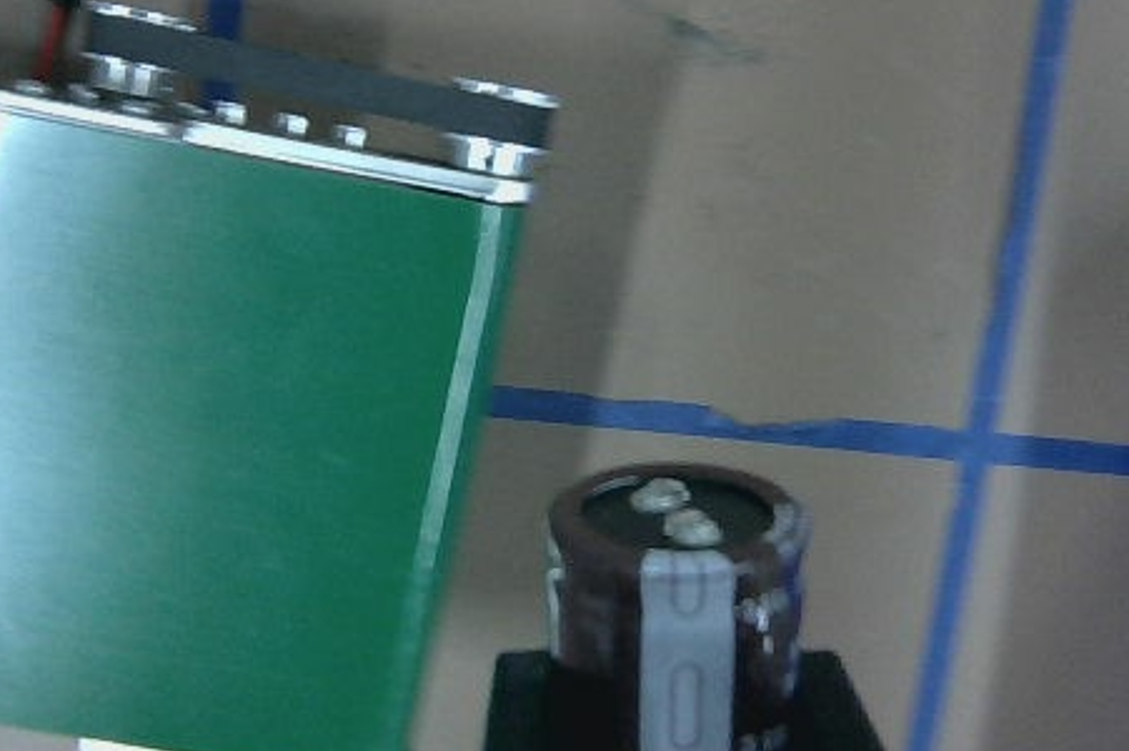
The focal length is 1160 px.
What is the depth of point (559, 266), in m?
0.338
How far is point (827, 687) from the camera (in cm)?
13.9
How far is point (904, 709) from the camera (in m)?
0.368
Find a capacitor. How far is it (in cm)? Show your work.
Location: (677, 556)
Opposite edges: (554, 678), (794, 678)
Size in the image = 794 − 554 = 240 px
Actual size ≈ 2.8 cm
Depth = focal length × actual size ÷ size in the image = 1160 × 2.8 ÷ 240 = 13.5 cm
